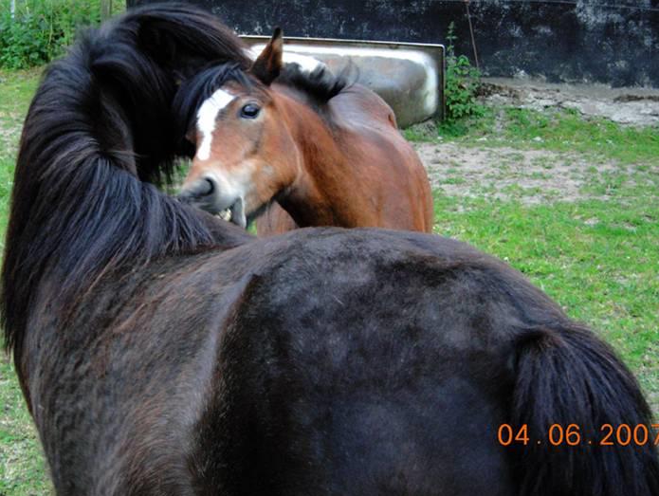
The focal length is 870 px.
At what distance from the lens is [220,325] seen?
5.16ft

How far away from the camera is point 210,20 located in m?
3.09

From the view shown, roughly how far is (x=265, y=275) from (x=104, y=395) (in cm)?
52

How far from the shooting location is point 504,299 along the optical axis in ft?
4.97

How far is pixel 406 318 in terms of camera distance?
1.46 metres

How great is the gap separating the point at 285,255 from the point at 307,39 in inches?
278

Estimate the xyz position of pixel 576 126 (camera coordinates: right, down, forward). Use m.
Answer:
(2.46, -1.21, 8.64)

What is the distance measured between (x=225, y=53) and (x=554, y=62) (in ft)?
21.4

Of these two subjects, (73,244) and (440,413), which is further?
(73,244)

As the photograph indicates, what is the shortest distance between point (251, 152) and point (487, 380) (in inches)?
80.0

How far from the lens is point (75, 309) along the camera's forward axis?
6.90 ft

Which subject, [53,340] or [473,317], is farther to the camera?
[53,340]

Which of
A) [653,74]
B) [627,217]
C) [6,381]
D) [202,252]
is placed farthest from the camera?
[653,74]

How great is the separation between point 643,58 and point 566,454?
8.43 metres

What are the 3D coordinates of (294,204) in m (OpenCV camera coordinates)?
(-0.14, -0.18, 3.55)

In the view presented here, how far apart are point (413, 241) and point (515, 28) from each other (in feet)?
26.0

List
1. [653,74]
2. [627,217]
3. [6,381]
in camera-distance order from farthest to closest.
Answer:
1. [653,74]
2. [627,217]
3. [6,381]

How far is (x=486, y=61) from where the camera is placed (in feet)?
30.1

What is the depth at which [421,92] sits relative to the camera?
8345 mm

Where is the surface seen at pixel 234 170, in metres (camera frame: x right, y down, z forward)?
(-0.35, -0.29, 3.20)

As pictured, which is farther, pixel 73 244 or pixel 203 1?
pixel 203 1

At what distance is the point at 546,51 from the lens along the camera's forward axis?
9038 millimetres

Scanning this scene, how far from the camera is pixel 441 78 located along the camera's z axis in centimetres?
855
